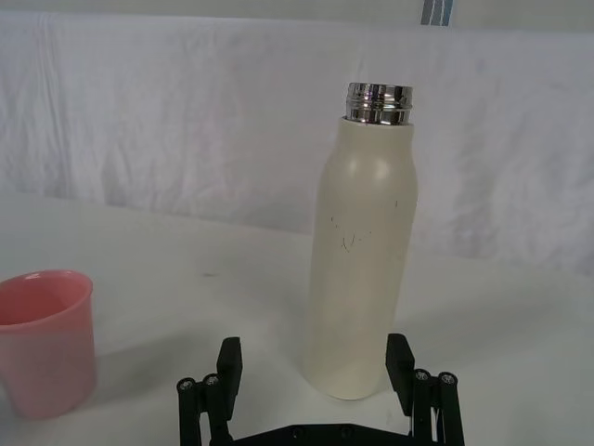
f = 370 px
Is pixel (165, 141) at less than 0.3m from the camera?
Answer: no
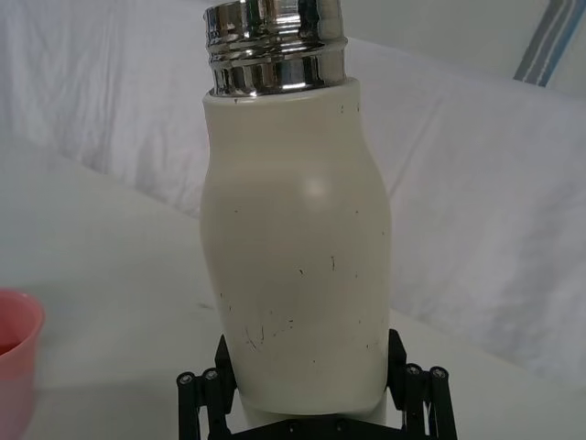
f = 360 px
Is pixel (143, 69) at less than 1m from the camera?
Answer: yes
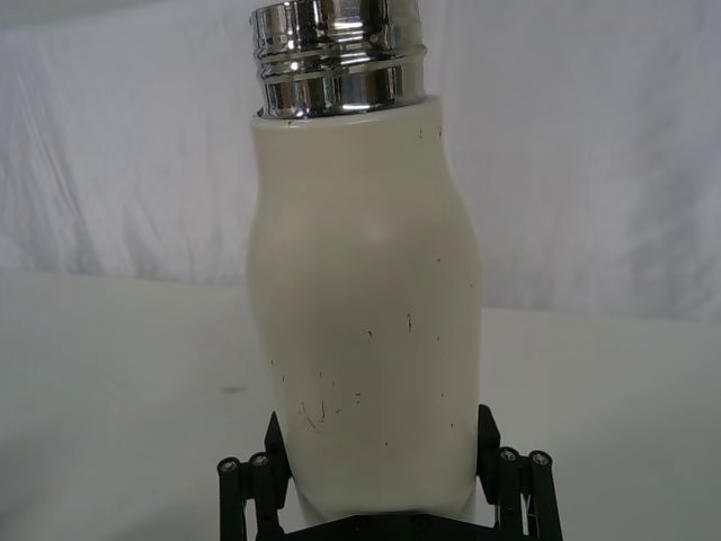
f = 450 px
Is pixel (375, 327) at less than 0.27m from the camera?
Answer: yes
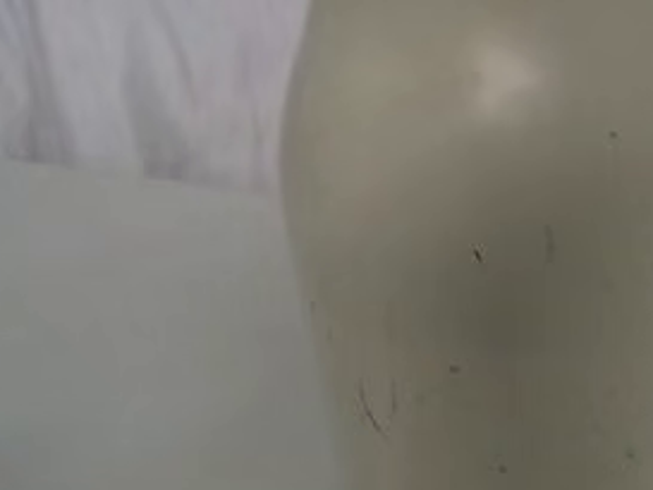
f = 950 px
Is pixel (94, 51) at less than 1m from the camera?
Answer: yes
